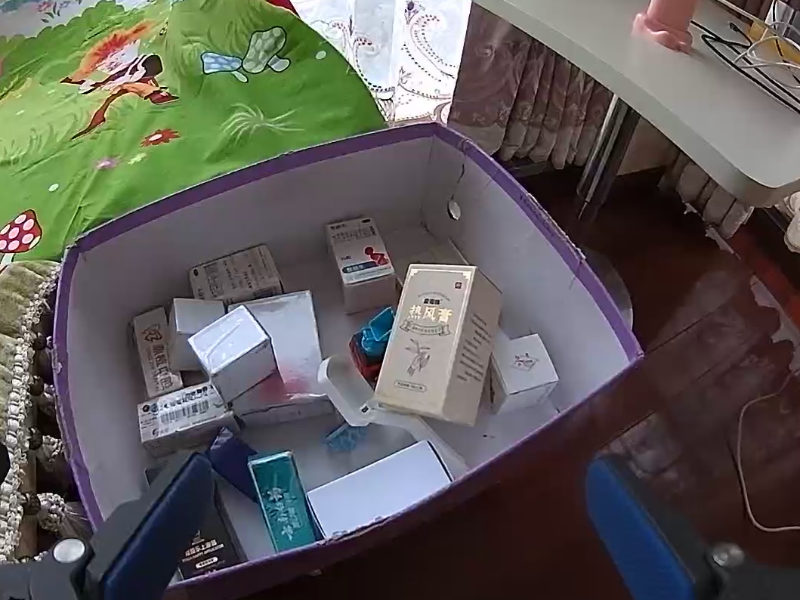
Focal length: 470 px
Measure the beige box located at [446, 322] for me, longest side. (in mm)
96 millimeters
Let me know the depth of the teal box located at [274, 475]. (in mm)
250 millimeters
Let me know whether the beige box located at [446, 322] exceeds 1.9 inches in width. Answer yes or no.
Yes
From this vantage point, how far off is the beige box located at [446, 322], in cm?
28 centimeters
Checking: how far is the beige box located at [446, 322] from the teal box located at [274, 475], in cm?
14 centimeters
